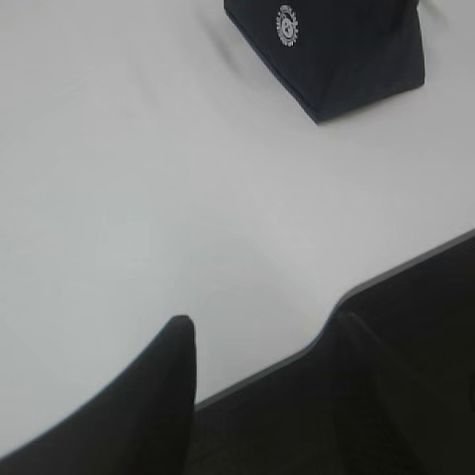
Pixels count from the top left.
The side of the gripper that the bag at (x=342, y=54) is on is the right.
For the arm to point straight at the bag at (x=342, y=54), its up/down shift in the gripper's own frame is 56 mm up.
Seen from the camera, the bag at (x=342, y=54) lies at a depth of 409 mm.
